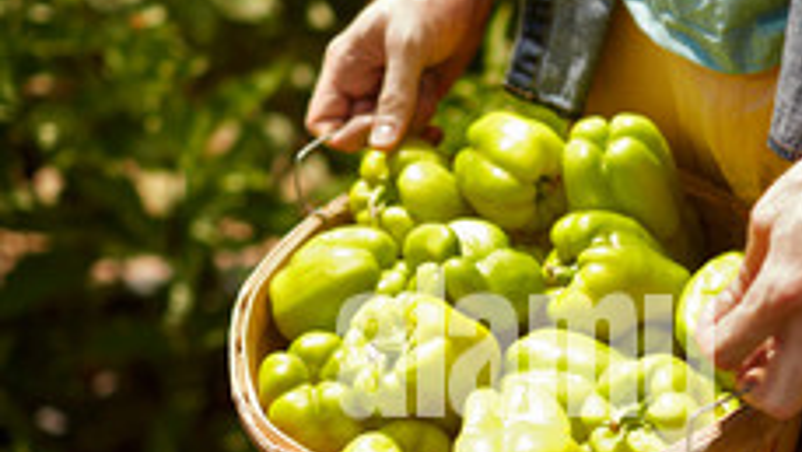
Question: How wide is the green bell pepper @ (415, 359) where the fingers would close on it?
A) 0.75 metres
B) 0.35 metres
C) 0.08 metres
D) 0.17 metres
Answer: C

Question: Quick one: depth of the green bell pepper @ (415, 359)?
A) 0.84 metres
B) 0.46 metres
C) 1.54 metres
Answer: C

